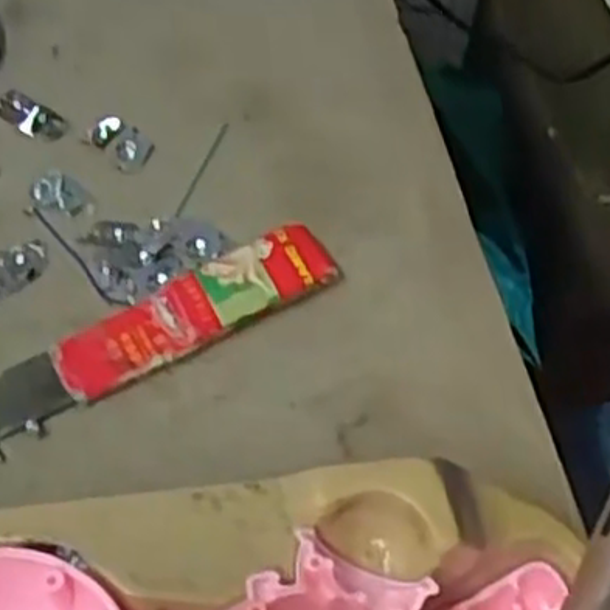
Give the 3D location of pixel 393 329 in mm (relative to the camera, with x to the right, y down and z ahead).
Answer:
(26, 7, 310)

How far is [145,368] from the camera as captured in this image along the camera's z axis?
292 mm

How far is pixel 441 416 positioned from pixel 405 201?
0.076m

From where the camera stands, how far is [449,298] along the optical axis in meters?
0.314

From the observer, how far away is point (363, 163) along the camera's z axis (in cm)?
34.5

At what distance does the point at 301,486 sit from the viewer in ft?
0.731

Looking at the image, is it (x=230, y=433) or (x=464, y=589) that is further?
(x=230, y=433)

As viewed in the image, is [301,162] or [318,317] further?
[301,162]

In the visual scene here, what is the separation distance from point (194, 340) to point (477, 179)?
521mm

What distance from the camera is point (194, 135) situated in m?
0.346

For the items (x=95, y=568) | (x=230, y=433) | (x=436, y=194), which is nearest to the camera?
(x=95, y=568)

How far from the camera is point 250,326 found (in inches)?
11.92

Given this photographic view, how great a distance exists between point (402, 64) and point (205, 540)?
0.694ft

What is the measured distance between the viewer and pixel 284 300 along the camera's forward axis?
0.304 m

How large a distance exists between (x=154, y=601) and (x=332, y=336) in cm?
11.3

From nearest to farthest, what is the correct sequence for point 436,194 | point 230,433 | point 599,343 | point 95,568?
point 95,568 → point 230,433 → point 436,194 → point 599,343

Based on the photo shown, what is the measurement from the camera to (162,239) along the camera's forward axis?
1.042 feet

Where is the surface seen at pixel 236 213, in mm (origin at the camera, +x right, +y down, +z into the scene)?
(-21, -28, 327)

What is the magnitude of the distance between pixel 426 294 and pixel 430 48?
54.9 cm

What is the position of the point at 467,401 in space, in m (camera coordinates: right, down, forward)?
(0.046, 0.027, 0.298)

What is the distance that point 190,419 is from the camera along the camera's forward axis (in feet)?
0.948

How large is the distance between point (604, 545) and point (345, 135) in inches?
8.73

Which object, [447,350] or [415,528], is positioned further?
[447,350]
